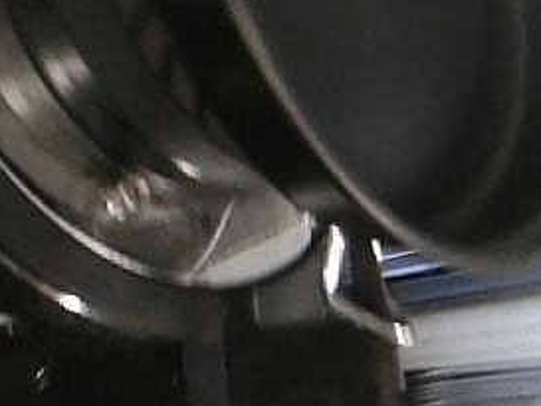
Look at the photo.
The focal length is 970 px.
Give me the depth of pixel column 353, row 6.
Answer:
~24.0 cm
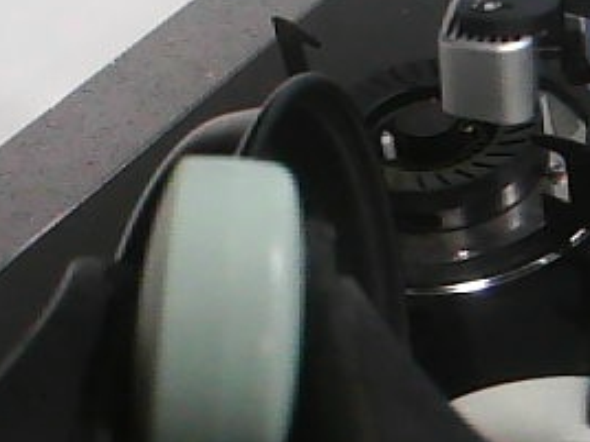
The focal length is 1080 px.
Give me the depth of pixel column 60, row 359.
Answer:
~9.9 cm
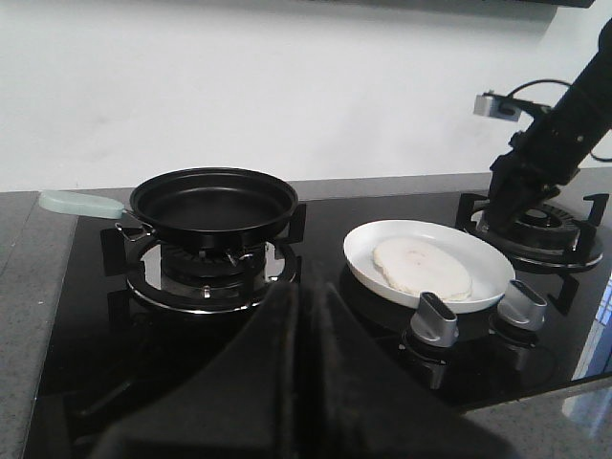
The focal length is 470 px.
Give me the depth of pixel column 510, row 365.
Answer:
~40.2 cm
